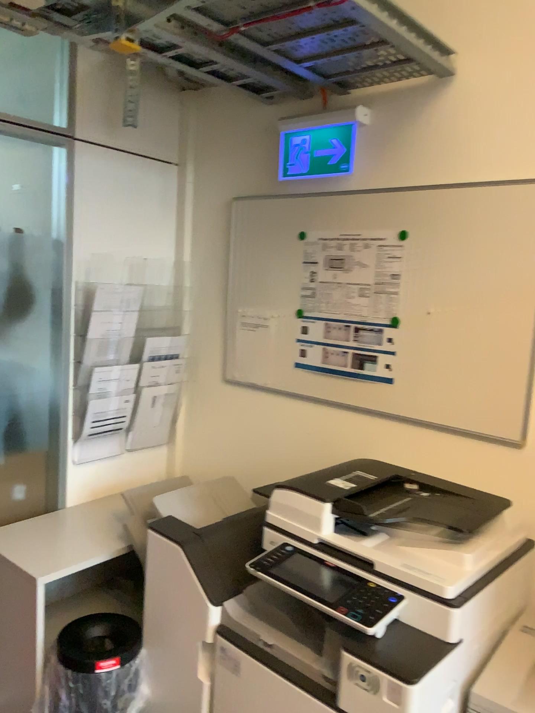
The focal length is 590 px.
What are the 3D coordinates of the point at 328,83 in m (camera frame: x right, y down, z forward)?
(0.20, -0.86, 1.93)

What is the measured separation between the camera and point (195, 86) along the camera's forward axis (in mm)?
2438

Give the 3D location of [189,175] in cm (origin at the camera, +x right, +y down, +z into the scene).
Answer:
(-33, -74, 252)

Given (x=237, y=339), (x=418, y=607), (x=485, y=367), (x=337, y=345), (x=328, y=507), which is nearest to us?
(x=418, y=607)

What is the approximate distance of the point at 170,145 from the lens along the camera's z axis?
246cm

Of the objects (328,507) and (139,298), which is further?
(139,298)

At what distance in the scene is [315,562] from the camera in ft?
4.94

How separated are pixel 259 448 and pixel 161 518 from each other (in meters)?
0.61

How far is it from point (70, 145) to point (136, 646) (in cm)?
178

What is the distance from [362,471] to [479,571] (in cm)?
46

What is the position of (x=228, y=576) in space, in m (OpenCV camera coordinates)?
(-0.11, 0.66, 1.70)

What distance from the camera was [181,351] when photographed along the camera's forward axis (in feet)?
8.48

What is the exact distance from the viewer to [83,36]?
5.25 feet

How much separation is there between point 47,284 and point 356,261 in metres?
1.15

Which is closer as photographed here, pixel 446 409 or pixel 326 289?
pixel 446 409

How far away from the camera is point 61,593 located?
2.22m

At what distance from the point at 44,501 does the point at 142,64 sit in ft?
5.56

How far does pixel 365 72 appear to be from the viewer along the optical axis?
1.84 m

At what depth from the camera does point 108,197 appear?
2.32m

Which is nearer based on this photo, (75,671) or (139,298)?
(75,671)

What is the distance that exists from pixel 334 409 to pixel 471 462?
1.65 ft

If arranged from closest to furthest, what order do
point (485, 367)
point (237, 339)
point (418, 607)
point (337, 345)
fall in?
point (418, 607) → point (485, 367) → point (337, 345) → point (237, 339)

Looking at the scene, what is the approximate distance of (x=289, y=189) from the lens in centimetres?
218
